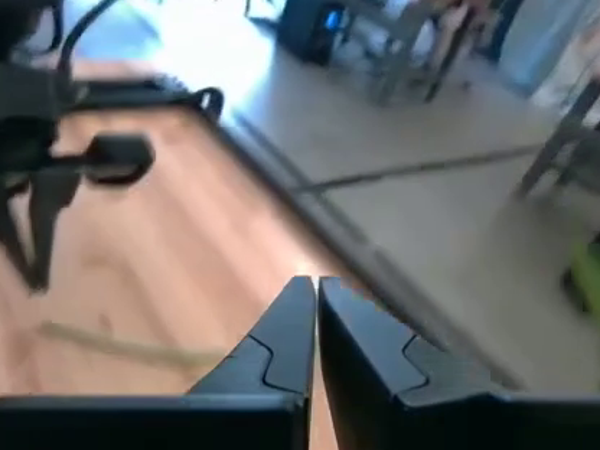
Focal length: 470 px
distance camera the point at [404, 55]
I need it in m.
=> 3.17 metres
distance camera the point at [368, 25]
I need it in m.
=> 3.37 metres
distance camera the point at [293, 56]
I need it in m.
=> 3.56 metres
